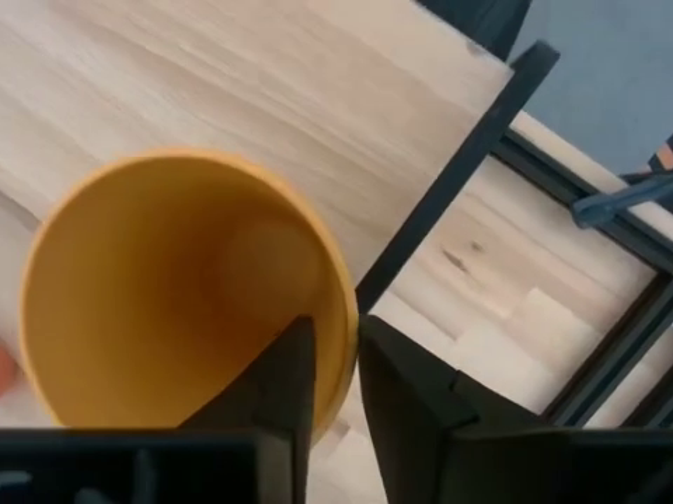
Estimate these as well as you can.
Can you tell how far the surface at 589,161 is from the camera? Answer in a sentence.

That's 0.380 m.

the depth at the surface at 397,27? Tell me briefly.

Somewhere near 0.224 m.

What depth would a depth sensor at the camera report for the surface at 281,20? Tell me briefly.

Approximately 0.225 m.

Check whether the distance from the camera to the cup located at 184,286 exceeds 0.07 m.

yes

Next, the distance between the surface at 94,378 and the cup located at 184,286. Tell me briefly.

Looks like 0.060 m.

If I'm looking through this camera, how far away is the surface at 94,378? Answer in a sentence.

It's roughly 0.117 m from the lens.

